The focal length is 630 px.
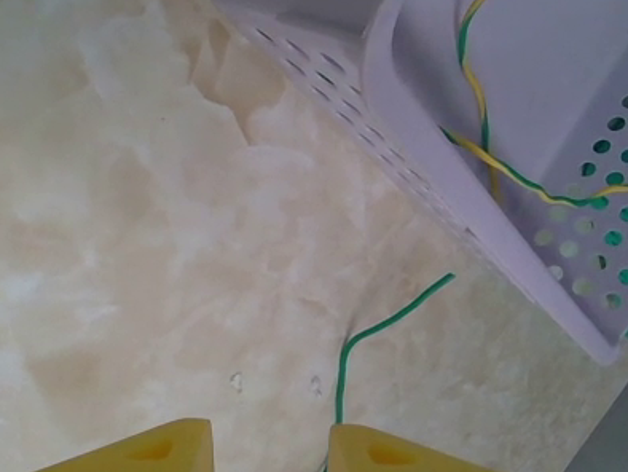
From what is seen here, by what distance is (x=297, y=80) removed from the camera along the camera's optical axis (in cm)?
21.0

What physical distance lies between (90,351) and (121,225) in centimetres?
4.7

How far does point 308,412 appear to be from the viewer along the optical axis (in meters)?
0.31

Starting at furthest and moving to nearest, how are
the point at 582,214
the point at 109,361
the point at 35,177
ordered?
the point at 582,214 → the point at 109,361 → the point at 35,177

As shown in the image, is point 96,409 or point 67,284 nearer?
point 67,284

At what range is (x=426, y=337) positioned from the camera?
0.36 meters

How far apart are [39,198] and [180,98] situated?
5.3 cm

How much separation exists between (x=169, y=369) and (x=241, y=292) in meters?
0.04

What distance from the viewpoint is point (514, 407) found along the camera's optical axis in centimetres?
48.5

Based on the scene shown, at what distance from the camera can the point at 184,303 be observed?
0.23 metres

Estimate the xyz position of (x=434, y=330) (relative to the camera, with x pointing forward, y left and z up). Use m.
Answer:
(0.358, -0.067, -0.053)

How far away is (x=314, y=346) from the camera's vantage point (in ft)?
0.96

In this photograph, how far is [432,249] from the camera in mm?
323

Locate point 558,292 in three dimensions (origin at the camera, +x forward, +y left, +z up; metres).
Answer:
(0.239, -0.090, -0.021)

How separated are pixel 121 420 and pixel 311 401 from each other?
10.4cm

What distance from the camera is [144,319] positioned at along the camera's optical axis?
220mm

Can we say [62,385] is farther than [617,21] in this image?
No

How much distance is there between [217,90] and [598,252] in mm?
221

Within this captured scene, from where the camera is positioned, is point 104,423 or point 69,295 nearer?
point 69,295

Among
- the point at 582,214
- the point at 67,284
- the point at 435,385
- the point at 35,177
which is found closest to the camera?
the point at 35,177

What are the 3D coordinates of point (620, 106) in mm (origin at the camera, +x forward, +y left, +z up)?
(353, -167, 71)

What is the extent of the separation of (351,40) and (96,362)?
147 mm

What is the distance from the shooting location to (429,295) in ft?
1.11
